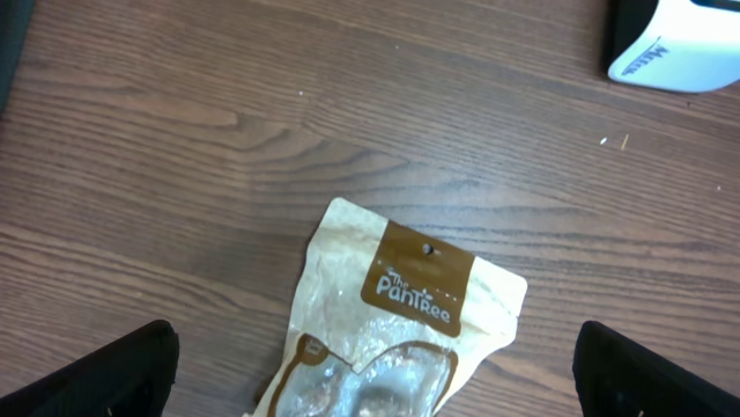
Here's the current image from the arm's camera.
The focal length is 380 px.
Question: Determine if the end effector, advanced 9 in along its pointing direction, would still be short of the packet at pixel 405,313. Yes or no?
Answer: No

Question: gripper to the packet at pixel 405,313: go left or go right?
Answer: Right

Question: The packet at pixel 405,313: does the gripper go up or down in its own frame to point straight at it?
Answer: Down

